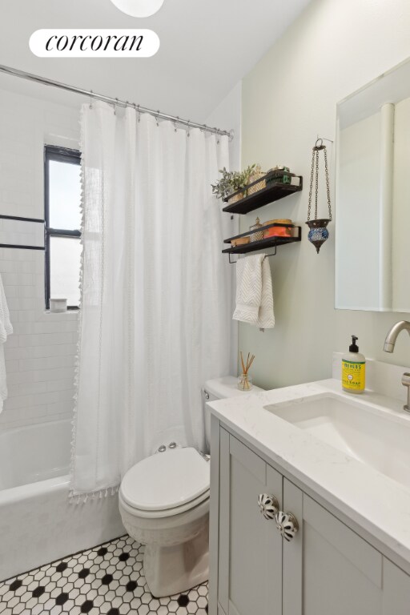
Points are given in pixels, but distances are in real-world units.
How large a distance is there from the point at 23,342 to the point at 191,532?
1.50 metres

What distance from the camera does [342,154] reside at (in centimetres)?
110

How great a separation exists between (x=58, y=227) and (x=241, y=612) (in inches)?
87.1

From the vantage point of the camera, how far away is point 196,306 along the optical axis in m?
1.73

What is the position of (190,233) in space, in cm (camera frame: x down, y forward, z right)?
(-43, 171, -9)

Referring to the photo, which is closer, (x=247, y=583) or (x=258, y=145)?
(x=247, y=583)

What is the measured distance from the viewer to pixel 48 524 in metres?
1.40

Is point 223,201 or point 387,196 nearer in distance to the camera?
point 387,196

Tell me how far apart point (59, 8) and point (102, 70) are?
0.36 metres

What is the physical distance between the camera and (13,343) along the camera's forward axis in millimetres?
1898

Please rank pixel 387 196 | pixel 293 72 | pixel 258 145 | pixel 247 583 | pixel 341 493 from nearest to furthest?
pixel 341 493 → pixel 247 583 → pixel 387 196 → pixel 293 72 → pixel 258 145

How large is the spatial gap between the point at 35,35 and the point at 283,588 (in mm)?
2276

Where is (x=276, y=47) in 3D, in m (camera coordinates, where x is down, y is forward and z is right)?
(-1.26, 1.44, 0.35)

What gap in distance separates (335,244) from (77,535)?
181 centimetres

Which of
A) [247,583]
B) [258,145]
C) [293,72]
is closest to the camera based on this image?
[247,583]

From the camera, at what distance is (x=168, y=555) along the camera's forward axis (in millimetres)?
1262

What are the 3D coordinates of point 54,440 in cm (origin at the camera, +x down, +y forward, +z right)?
(91, 201, -102)

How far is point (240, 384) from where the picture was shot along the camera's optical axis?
5.10 ft

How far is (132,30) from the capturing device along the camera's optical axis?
141 centimetres

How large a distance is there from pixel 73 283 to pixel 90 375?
3.12 ft

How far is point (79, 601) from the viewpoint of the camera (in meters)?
1.24

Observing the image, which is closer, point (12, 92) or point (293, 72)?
point (293, 72)

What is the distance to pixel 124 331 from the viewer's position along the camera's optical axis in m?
1.55
